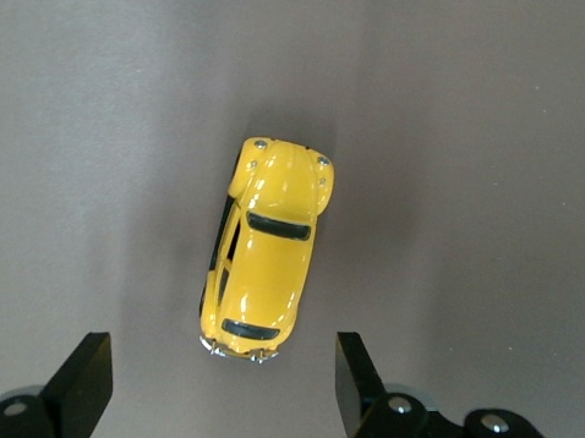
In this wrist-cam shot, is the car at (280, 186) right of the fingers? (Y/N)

Y

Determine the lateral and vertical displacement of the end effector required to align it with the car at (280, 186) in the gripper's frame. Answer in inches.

0.9 inches to the right and 2.0 inches up

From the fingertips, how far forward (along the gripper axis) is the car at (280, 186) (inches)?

2.2 inches

